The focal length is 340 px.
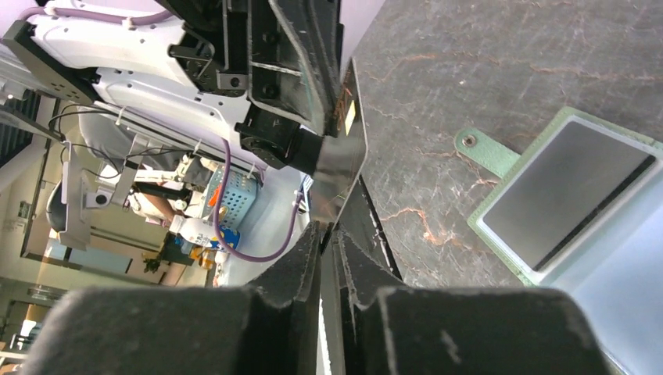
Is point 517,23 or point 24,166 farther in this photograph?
point 24,166

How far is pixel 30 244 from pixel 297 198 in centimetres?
556.0

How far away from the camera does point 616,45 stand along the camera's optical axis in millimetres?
220

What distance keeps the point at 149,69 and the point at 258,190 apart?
0.525m

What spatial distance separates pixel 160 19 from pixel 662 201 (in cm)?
41.2

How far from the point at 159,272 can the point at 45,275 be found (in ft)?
4.762

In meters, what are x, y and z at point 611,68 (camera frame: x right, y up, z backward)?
(0.183, 0.078, -0.217)

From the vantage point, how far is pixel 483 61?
1.070ft

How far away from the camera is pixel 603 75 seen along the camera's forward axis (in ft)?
0.723

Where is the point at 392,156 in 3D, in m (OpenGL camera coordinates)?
(0.075, 0.038, -0.401)

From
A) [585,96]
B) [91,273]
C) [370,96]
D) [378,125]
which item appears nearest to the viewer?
[585,96]

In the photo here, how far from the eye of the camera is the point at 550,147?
228 mm

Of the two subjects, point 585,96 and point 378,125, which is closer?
point 585,96

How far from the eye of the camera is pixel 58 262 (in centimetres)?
476.6

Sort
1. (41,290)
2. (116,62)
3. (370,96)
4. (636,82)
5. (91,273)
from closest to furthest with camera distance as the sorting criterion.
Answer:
(636,82) < (116,62) < (370,96) < (41,290) < (91,273)

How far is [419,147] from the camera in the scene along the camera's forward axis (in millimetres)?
363

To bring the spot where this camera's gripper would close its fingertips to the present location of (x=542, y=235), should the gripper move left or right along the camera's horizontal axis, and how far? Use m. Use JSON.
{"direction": "right", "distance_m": 0.134}

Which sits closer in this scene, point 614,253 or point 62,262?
point 614,253

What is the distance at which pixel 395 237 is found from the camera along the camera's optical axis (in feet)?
1.118

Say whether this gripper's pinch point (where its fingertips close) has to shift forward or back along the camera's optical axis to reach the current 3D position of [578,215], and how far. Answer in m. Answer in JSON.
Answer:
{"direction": "forward", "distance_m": 0.046}

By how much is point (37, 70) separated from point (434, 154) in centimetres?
46.8

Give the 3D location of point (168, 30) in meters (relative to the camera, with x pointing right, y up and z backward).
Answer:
(-0.157, 0.154, -0.327)

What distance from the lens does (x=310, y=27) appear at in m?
0.168

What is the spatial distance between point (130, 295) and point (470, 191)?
0.282 m

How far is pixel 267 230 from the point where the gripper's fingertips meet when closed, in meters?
0.550

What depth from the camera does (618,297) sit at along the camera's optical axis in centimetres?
16.5

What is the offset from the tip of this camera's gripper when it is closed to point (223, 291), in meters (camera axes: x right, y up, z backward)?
(-0.009, 0.006, 0.115)
